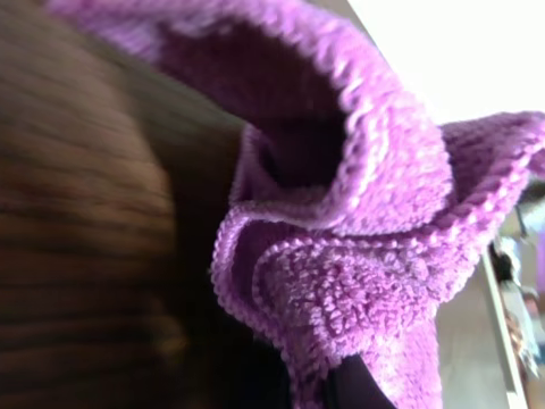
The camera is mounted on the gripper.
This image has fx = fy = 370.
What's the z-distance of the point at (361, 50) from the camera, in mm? Approximately 71 millimetres.
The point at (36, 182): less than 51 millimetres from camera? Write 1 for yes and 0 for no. 0
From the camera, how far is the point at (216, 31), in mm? Approximately 75 millimetres.
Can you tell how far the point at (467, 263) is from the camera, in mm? Approximately 77 millimetres.
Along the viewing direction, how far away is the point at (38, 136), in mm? Approximately 79 millimetres.
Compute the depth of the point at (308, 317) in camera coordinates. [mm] Approximately 73 millimetres.
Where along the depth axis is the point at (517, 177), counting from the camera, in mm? Approximately 77 millimetres.
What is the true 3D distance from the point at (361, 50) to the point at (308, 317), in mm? Approximately 54 millimetres.
